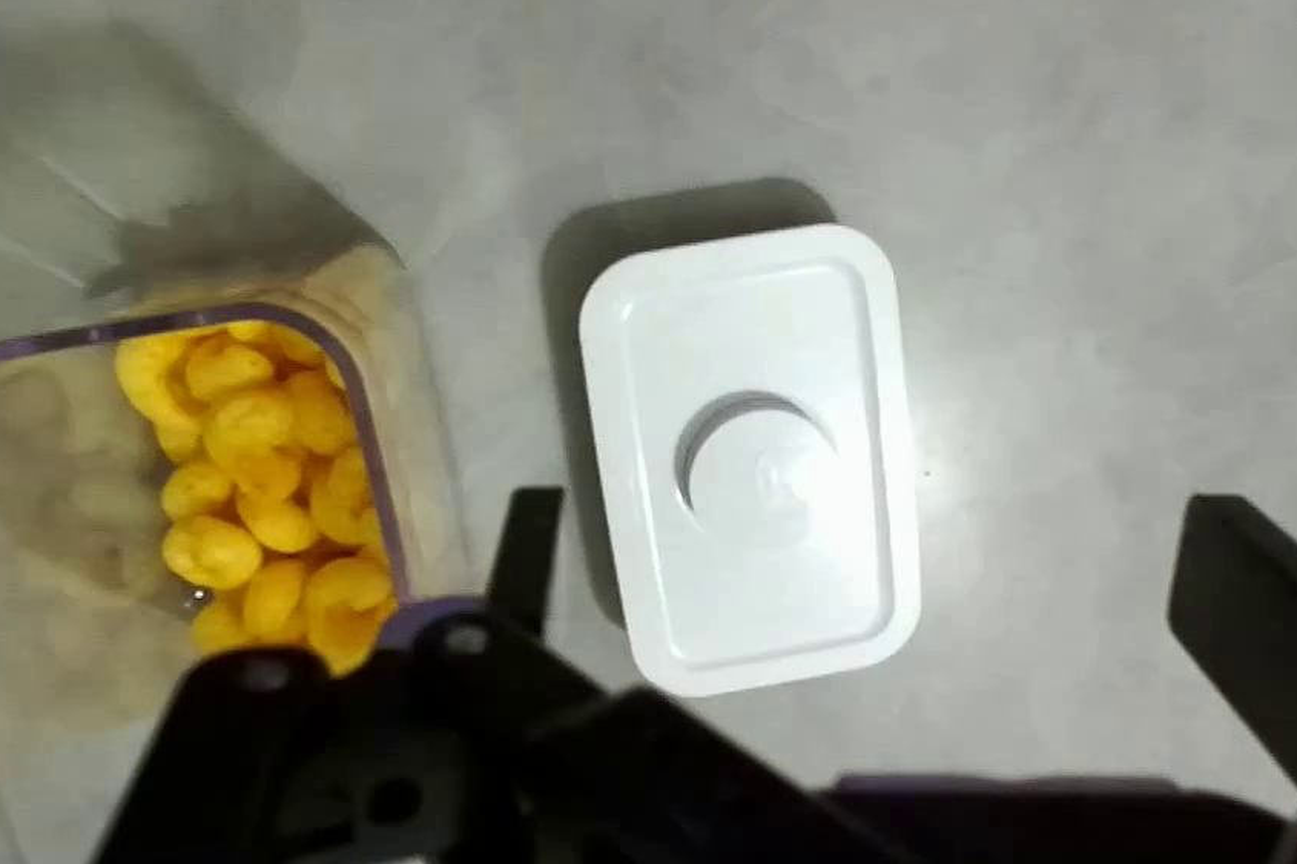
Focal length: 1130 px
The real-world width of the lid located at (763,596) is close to 4.3 in.
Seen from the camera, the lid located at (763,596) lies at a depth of 16.8 in.
